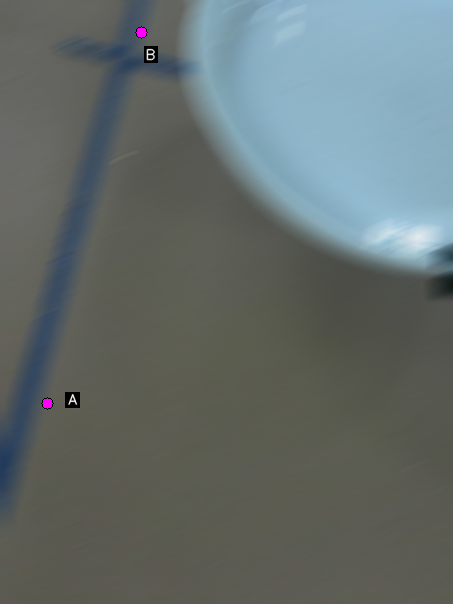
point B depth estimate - 28.6 centimeters
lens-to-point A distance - 21.8 centimeters
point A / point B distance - 23.6 centimeters
